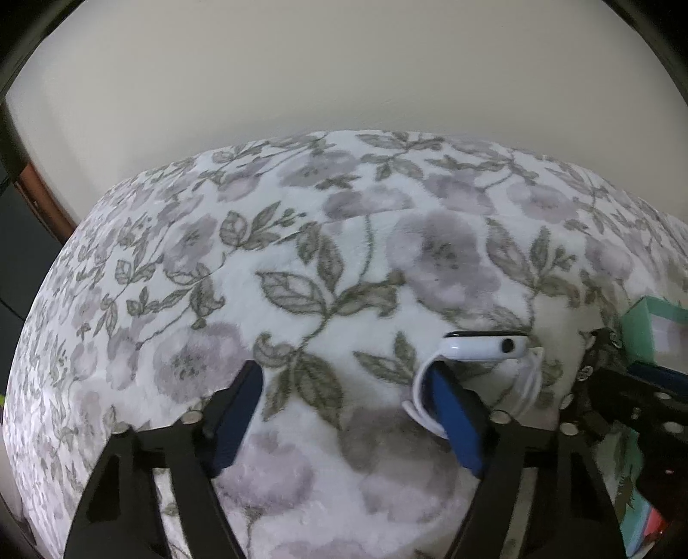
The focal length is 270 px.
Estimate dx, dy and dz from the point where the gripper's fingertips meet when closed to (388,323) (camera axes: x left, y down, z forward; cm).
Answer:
(-2.5, -2.0, 0.8)

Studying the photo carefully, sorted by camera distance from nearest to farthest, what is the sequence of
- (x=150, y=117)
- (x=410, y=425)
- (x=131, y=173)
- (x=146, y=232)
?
(x=410, y=425), (x=146, y=232), (x=150, y=117), (x=131, y=173)

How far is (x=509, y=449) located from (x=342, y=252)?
14.1 cm

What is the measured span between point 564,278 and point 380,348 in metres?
0.136

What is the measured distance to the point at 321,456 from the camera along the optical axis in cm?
10.7

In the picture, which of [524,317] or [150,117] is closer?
[524,317]

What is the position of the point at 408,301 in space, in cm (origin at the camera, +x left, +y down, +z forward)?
(-3.6, 0.3, 14.4)

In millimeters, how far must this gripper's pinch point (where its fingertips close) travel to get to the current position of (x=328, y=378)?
10

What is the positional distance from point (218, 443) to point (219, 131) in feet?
1.333

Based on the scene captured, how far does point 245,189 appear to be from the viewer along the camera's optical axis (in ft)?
0.774

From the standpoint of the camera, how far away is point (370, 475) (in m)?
0.099

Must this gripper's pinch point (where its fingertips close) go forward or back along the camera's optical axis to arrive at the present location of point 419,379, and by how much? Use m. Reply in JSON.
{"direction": "back", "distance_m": 0.019}

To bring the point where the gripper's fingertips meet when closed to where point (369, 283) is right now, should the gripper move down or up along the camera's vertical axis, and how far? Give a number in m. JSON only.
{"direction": "up", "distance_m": 0.042}

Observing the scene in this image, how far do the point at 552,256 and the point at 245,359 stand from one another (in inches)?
8.33

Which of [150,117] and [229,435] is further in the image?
[150,117]

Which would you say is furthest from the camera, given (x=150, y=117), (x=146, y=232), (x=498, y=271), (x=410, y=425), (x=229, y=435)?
(x=150, y=117)

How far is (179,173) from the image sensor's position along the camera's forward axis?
308 millimetres

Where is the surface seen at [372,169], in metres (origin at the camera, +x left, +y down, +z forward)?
(-0.027, -0.113, 0.217)

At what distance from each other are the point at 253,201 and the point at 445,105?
231mm

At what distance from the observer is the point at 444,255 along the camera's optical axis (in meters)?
0.155

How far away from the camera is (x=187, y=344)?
0.495 feet

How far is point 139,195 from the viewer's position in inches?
12.33

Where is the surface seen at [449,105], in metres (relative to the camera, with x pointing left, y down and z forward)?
(-0.118, -0.211, 0.219)

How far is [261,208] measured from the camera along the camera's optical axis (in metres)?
0.212

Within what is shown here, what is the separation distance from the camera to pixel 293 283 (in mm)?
163

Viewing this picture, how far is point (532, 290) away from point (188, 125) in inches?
18.97

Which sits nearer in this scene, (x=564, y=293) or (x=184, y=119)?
(x=564, y=293)
